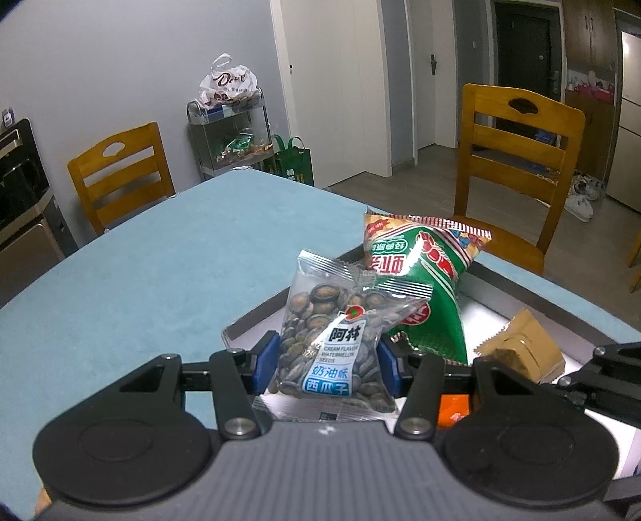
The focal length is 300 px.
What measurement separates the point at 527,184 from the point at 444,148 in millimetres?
2442

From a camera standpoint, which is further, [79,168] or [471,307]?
[79,168]

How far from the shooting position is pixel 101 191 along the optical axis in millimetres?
923

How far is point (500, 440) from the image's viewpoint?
0.157 ft

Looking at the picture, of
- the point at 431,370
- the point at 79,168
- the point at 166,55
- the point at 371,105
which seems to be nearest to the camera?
the point at 431,370

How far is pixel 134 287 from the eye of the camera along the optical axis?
31.8 cm

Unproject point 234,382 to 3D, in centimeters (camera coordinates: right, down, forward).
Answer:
(-2.7, 3.5, 8.1)

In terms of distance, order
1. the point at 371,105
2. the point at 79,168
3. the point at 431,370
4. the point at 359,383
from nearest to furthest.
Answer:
the point at 431,370 < the point at 359,383 < the point at 79,168 < the point at 371,105

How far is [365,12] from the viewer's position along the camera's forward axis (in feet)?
5.009

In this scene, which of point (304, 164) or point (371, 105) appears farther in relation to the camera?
point (371, 105)

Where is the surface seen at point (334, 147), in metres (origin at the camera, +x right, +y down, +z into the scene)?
(0.071, -0.863, 2.035)

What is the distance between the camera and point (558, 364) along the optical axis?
0.507ft

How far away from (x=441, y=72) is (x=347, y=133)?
154.8cm

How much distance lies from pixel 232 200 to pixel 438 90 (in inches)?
121.93

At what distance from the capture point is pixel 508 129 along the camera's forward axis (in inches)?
101.32

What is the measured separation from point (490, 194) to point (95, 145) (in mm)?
2478

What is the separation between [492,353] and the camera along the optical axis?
17.3cm

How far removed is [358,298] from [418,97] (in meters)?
2.981

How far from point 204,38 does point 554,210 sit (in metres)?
1.600

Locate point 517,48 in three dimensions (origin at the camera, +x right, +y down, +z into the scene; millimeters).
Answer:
(2241, -2535, 2190)

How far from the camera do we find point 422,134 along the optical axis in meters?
2.728

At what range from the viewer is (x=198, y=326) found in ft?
0.850

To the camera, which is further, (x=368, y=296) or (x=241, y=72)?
(x=241, y=72)
